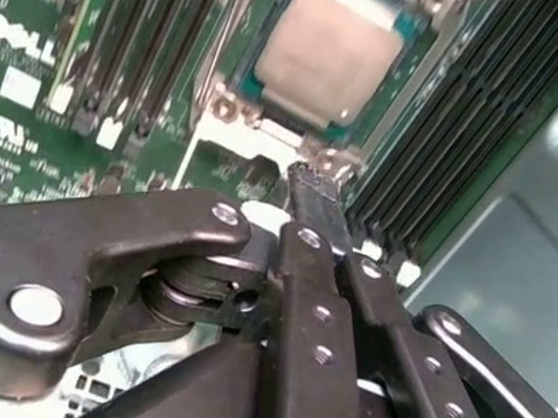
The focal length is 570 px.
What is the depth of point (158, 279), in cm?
11.1
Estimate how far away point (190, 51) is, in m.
0.21
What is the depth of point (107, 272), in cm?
9.1
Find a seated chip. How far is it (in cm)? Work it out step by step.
Pixel: (333, 47)
Opposite edges: (277, 21), (381, 83)
Apparent span = √((381 - 277)² + (83 - 21)²) = 121 px
True span ≈ 4.4 cm
Depth = focal length × true span / apparent span = 570 × 4.4 / 121 = 20.7 cm
